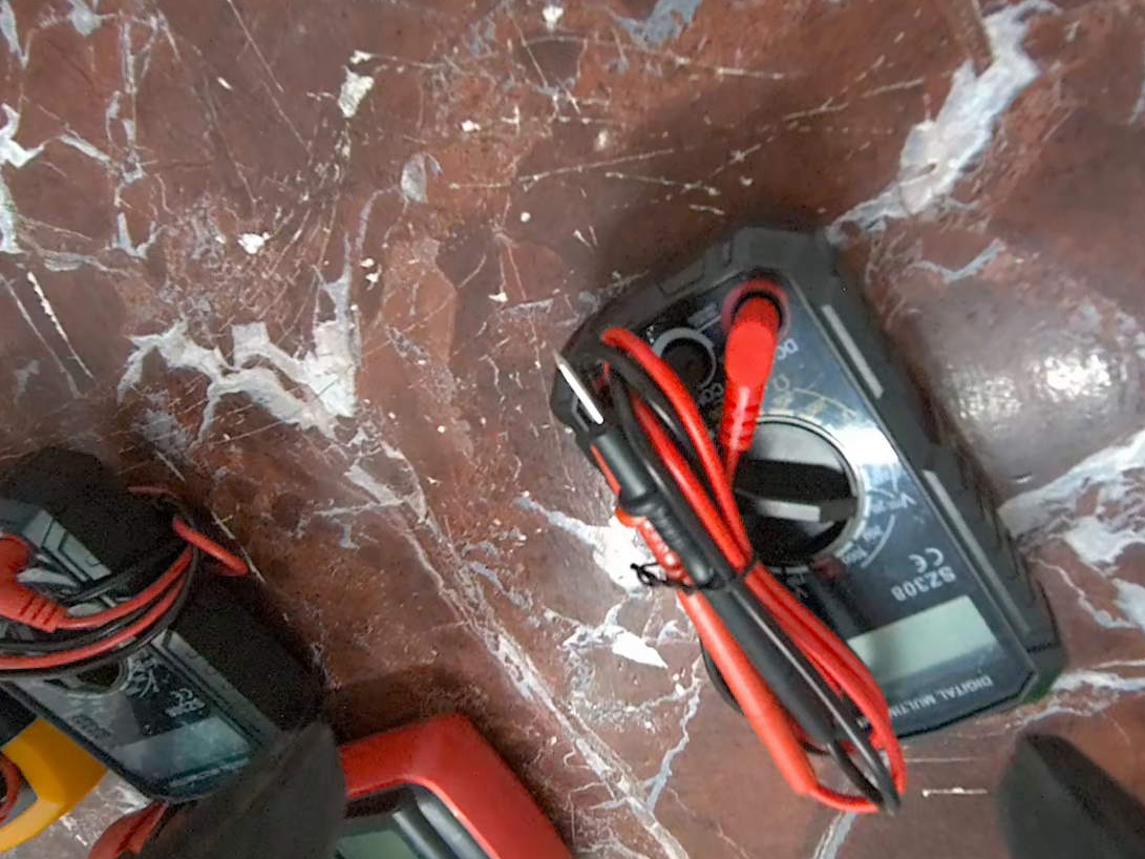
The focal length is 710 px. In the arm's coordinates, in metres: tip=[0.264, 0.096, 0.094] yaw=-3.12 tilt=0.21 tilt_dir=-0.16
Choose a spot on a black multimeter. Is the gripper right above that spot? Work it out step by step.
Black multimeter: at (813, 502)
Where the gripper would land: (716, 558)
Gap right in the picture ≈ 0.017 m
Gap up in the picture ≈ 0.003 m
Picture right, in the arm's axes = (cos(yaw), sin(yaw)) = (cos(-3.12), sin(-3.12)) = (-1.000, -0.022)
Picture up, in the arm's axes = (-sin(yaw), cos(yaw)) = (0.022, -1.000)
Move = gap right · picture right + gap up · picture up = 0.017 · (-1.000, -0.022) + 0.003 · (0.022, -1.000) = (-0.017, -0.003) m
New position = tip + move = (0.264, 0.096) + (-0.017, -0.003) = (0.247, 0.093) m
Length of the move = √((-0.017)² + (-0.003)²) = 0.017 m
Lined up (within 0.02 m)? 0.017 < 0.02, so yes
